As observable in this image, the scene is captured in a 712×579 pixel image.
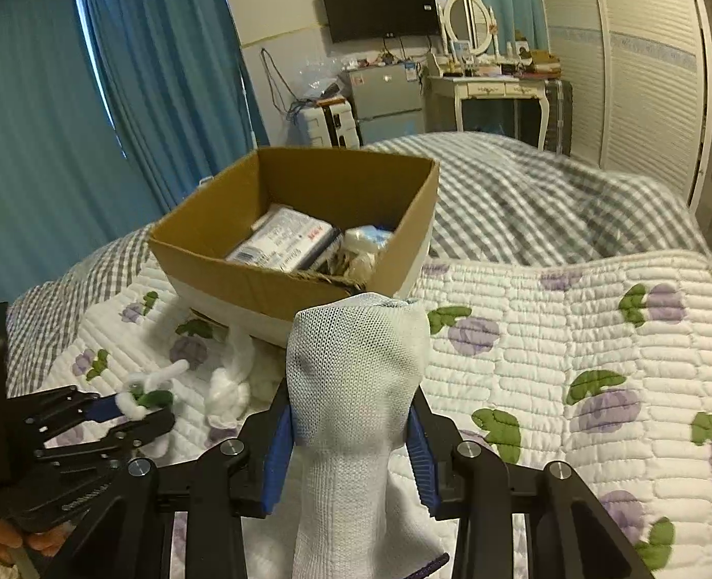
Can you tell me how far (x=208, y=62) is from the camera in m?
1.479

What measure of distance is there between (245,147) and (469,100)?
1543mm

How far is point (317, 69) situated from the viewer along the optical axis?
1.543m

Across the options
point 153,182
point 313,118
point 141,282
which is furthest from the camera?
point 153,182

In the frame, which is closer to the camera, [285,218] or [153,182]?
[285,218]

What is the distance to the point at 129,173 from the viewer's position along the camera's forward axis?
1574 mm

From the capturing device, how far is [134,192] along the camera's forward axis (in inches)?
63.44

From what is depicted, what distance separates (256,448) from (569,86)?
258.0 cm

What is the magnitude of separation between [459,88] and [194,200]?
5.911 feet

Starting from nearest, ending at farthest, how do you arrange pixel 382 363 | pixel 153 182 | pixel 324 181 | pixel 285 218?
1. pixel 382 363
2. pixel 285 218
3. pixel 324 181
4. pixel 153 182

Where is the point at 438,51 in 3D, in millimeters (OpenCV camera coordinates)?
(563, -1614, 1647)

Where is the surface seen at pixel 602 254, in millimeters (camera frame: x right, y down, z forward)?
(259, -41, 258)

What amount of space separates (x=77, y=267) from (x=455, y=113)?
6.375 ft

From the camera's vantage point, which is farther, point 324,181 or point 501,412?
point 324,181

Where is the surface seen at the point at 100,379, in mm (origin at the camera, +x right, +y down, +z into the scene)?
(-289, 97, 261)

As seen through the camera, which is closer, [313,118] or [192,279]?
[192,279]

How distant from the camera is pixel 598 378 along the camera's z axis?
182 mm

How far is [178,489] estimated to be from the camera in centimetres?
5.9

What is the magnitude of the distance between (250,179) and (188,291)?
0.163m

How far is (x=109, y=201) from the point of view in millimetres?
1314

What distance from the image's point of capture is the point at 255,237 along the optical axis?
11.91 inches

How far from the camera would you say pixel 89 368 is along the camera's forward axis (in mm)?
269

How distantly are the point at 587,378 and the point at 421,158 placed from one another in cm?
24.5
